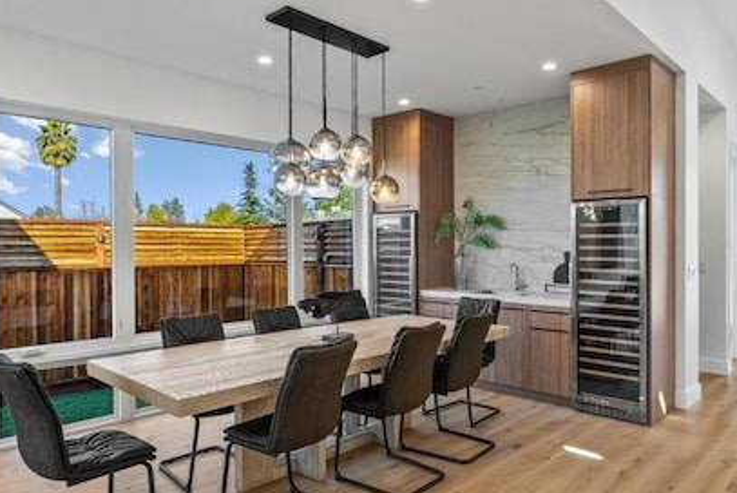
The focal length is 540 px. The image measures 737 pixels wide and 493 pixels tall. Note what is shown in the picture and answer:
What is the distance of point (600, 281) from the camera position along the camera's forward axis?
4.22 m

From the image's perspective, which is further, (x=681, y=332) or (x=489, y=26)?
(x=681, y=332)

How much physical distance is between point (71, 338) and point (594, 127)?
4359mm

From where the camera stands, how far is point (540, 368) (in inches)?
180

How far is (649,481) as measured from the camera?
3.04m

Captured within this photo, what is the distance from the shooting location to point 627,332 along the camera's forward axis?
4.05 meters

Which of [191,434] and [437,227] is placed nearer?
[191,434]

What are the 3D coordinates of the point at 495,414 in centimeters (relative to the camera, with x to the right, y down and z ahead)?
(101, 132, 428)

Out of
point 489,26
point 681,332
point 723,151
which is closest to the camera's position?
point 489,26

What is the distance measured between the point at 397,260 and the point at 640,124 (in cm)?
273

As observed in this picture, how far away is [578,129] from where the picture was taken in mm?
4329

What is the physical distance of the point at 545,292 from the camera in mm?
5269

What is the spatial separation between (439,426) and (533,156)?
115 inches

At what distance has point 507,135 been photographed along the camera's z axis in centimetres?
566

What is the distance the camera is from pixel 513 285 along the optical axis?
5.58m

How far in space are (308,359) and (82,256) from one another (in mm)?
2732

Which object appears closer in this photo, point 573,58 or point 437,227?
point 573,58

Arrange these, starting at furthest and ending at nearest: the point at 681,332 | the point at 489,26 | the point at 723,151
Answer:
the point at 723,151, the point at 681,332, the point at 489,26

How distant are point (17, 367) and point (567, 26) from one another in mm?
3497

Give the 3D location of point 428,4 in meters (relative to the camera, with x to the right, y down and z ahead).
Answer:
(0.36, -1.45, 3.25)

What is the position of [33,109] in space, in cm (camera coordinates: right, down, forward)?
(-235, -96, 394)

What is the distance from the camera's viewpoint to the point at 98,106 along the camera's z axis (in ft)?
13.6

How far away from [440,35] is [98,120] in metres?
2.67
